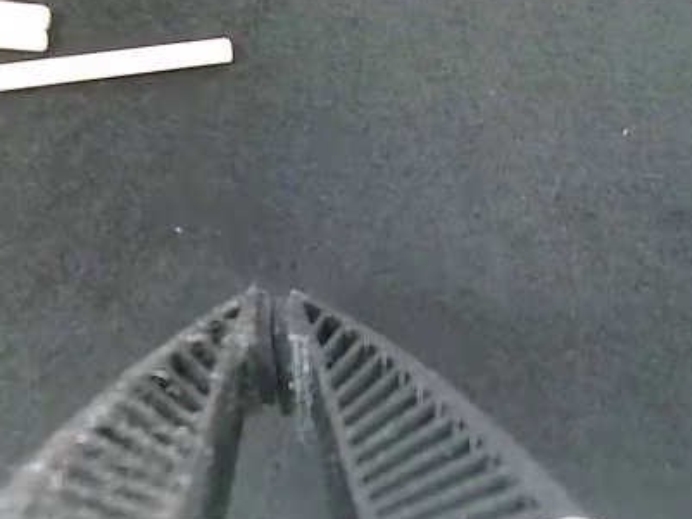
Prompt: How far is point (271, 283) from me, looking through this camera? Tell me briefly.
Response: 17.1cm or so.

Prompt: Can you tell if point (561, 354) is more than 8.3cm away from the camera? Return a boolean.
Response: True

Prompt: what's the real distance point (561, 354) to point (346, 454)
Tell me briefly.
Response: I get 9.2cm.

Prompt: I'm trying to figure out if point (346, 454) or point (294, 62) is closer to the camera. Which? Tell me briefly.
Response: point (346, 454)

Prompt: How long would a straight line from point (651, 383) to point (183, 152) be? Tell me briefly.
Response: roughly 11.8cm

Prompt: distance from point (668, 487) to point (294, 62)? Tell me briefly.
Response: 12.8cm

